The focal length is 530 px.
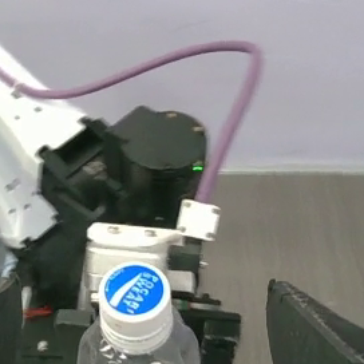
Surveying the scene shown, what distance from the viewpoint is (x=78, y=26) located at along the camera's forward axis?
0.774 metres

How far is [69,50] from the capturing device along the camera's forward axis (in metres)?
0.800

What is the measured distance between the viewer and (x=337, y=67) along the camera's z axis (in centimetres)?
81.4

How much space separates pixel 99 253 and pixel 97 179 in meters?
0.142

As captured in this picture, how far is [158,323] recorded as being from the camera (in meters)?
0.208

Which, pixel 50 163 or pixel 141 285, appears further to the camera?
pixel 50 163

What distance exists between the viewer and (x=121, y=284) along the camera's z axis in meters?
0.210

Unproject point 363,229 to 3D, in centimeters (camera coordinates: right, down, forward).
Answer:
(27.0, 7.2, 79.5)

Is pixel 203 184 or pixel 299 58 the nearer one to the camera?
pixel 203 184

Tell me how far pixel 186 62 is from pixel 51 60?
0.208m

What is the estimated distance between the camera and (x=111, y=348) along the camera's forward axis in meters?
0.223

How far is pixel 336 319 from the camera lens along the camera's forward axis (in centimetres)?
11.1

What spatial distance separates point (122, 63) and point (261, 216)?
31.6 centimetres

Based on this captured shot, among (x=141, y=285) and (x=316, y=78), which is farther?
(x=316, y=78)

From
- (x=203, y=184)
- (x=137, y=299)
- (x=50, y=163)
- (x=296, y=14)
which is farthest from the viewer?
(x=296, y=14)

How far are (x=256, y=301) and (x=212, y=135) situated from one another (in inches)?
12.54

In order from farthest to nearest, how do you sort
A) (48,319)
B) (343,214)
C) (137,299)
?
(343,214)
(48,319)
(137,299)

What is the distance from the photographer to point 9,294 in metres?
0.132

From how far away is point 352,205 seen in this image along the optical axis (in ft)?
2.714

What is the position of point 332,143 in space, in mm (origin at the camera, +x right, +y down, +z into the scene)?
(256, -63, 918)

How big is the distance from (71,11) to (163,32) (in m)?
0.135

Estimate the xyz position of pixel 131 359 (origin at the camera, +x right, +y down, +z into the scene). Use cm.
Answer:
(-2.2, 7.8, 22.3)

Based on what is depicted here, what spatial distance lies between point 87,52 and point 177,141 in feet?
1.690
